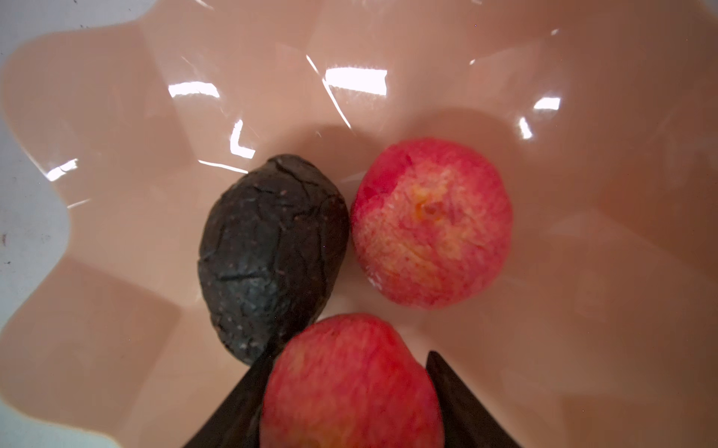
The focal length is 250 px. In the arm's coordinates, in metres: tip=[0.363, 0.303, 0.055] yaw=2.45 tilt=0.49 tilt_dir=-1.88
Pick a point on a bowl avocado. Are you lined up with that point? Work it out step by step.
Bowl avocado: pixel (272, 256)
Going straight down, the gripper lands at: (343, 366)
Offset right in the picture ≈ -0.022 m
Offset up in the picture ≈ 0.040 m
Picture right, in the arm's axes = (cos(yaw), sin(yaw)) = (cos(2.45), sin(2.45)) = (-0.770, 0.638)
Picture up, in the arm's axes = (-sin(yaw), cos(yaw)) = (-0.638, -0.770)
Move = offset right × picture right + offset up × picture up = -0.022 × (-0.770, 0.638) + 0.040 × (-0.638, -0.770) = (-0.009, -0.045) m
New position = tip + move = (0.363, 0.303) + (-0.009, -0.045) = (0.354, 0.258) m
Distance to move = √((-0.009)² + (-0.045)²) = 0.046 m
Lined up (within 0.02 m)? 0.046 ≥ 0.02, so no
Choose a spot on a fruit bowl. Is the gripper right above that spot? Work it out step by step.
Fruit bowl: pixel (582, 116)
Going straight down, the gripper lands at: (343, 366)
Offset right in the picture ≈ 0.079 m
Offset up in the picture ≈ 0.082 m
Picture right, in the arm's axes = (cos(yaw), sin(yaw)) = (cos(2.45), sin(2.45)) = (-0.770, 0.638)
Picture up, in the arm's axes = (-sin(yaw), cos(yaw)) = (-0.638, -0.770)
Move = offset right × picture right + offset up × picture up = 0.079 × (-0.770, 0.638) + 0.082 × (-0.638, -0.770) = (-0.113, -0.013) m
New position = tip + move = (0.363, 0.303) + (-0.113, -0.013) = (0.250, 0.290) m
Distance to move = √((-0.113)² + (-0.013)²) = 0.114 m
Lined up (within 0.02 m)? 0.114 ≥ 0.02, so no
